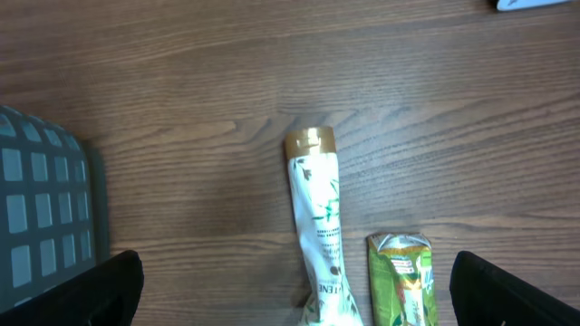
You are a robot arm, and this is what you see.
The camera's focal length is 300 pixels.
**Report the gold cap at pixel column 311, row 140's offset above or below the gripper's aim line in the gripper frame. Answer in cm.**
3 cm down.

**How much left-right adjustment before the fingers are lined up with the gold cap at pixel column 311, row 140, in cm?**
2 cm to the right.

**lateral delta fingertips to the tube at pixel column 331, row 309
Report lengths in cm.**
3 cm to the right.

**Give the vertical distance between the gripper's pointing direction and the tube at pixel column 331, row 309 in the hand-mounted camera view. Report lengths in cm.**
15 cm down.

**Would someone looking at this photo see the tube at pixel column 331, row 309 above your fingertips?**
No.

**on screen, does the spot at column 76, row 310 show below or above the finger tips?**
Below.

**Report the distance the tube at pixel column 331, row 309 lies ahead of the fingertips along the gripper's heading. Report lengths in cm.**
About 10 cm.

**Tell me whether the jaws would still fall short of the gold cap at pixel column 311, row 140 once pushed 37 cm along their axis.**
No.

